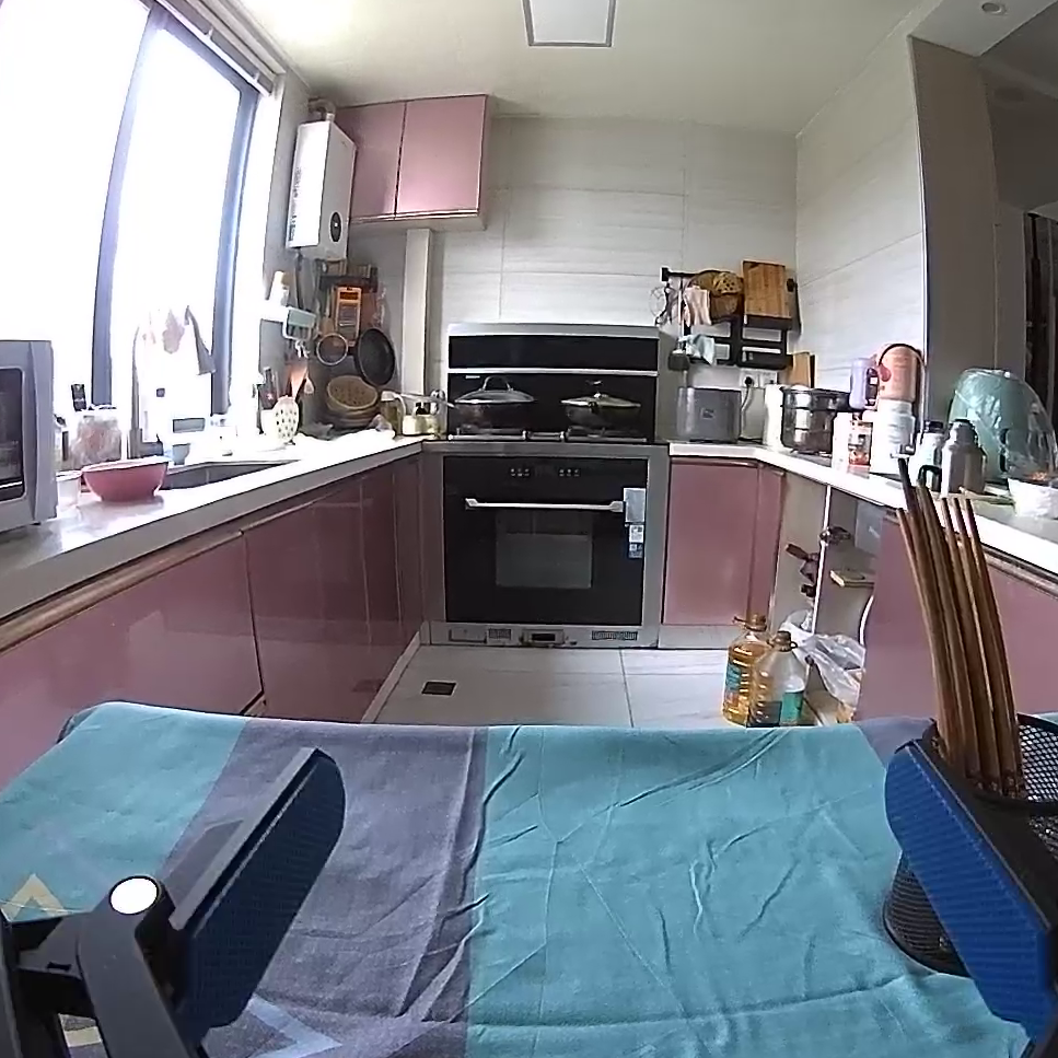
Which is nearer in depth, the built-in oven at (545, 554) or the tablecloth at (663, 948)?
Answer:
The tablecloth.
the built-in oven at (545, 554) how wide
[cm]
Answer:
Roughly 86.9cm.
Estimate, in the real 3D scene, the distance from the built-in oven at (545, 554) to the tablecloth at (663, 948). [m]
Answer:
Roughly 2.273m.
